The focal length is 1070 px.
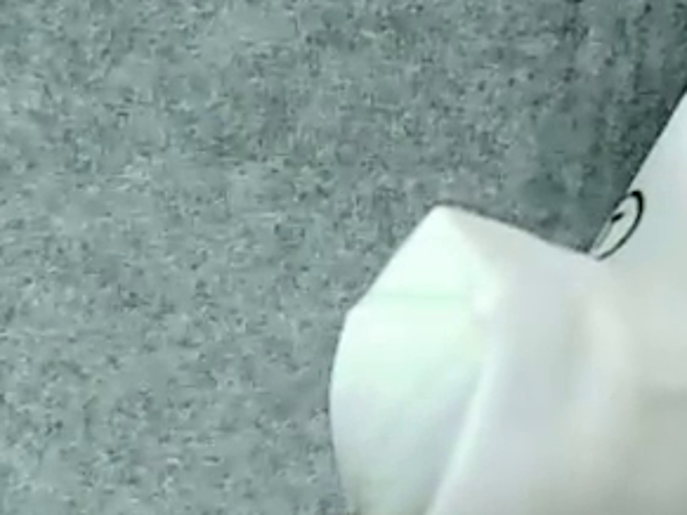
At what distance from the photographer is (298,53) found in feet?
0.621

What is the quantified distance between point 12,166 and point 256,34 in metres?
0.050

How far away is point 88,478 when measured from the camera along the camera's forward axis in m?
0.210

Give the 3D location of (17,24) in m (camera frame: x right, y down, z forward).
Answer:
(-0.056, -0.039, 0.194)

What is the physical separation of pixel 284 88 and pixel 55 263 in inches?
2.12

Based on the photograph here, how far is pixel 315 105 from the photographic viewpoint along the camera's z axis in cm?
19.0

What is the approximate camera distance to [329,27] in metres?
0.188

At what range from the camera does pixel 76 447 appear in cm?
20.9

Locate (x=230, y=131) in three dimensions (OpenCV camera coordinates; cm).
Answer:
(-2.0, -2.2, 19.4)

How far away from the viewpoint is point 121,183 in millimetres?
198

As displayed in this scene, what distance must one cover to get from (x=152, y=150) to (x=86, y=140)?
0.012 metres

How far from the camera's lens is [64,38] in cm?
19.4

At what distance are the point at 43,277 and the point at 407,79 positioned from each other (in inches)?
3.01

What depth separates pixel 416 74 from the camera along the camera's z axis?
7.35 inches

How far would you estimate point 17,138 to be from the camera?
0.199 metres

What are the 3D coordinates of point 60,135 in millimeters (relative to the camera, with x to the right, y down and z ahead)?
(-50, -21, 198)
